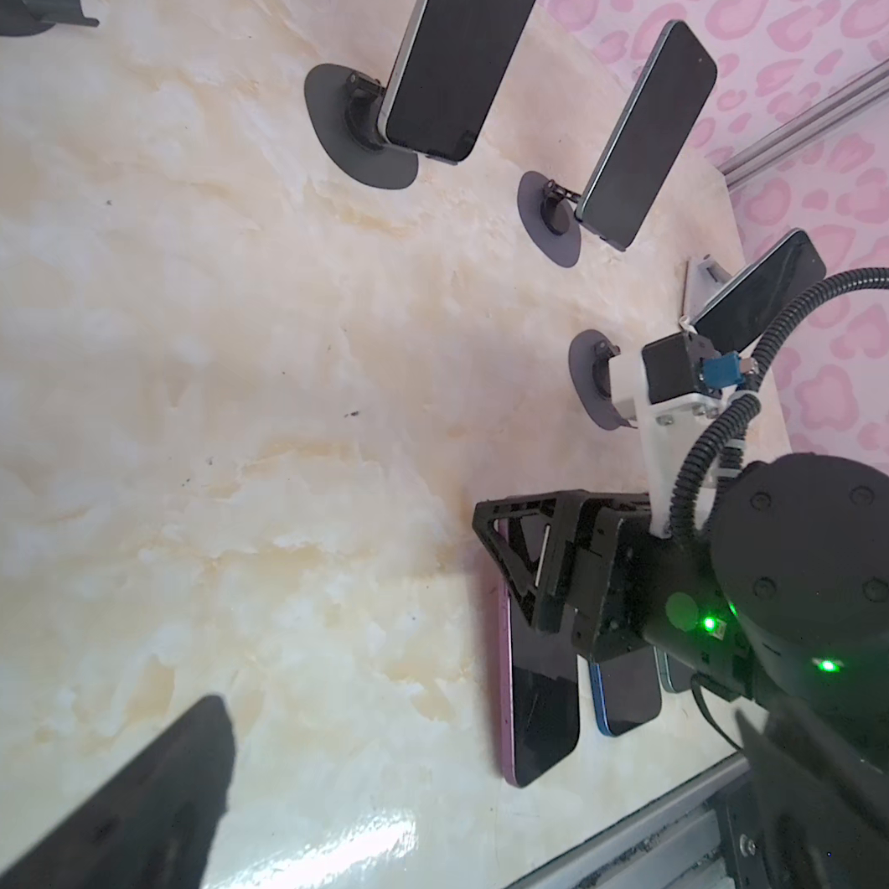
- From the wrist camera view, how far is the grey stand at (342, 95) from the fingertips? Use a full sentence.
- The distance from the fingertips to the grey stand at (342, 95) is 377 mm.
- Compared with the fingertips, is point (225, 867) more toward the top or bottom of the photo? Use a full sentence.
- Point (225, 867) is closer to the bottom edge than the fingertips.
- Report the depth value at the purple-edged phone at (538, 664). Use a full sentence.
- The camera is separated from the purple-edged phone at (538, 664) by 345 mm.
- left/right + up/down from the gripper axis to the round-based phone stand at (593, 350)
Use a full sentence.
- The sideways and vertical offset from the gripper's axis to the round-based phone stand at (593, 350) is 95 mm to the right and 91 mm down.
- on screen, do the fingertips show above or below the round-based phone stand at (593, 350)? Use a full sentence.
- The fingertips appear below the round-based phone stand at (593, 350) in the photo.
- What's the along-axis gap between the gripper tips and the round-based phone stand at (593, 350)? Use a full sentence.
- The remaining forward travel before the fingers are even with the round-based phone stand at (593, 350) is 400 mm.
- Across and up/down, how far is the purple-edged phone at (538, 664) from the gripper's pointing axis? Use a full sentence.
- The sideways and vertical offset from the gripper's axis to the purple-edged phone at (538, 664) is 32 mm to the right and 199 mm down.
